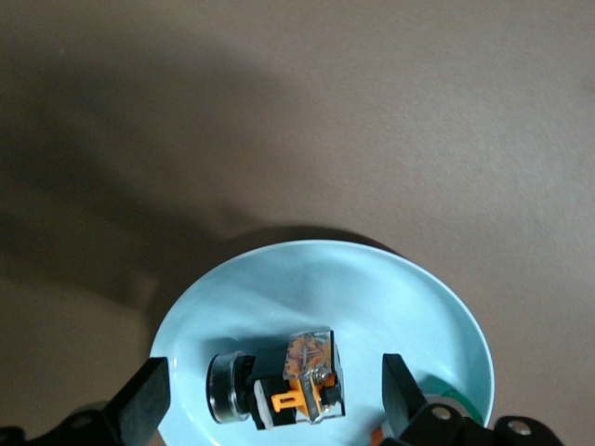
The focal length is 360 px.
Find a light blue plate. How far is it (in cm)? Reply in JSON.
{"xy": [385, 306], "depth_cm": 19.2}
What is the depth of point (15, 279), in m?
0.199
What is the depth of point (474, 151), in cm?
17.1
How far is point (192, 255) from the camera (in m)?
0.192
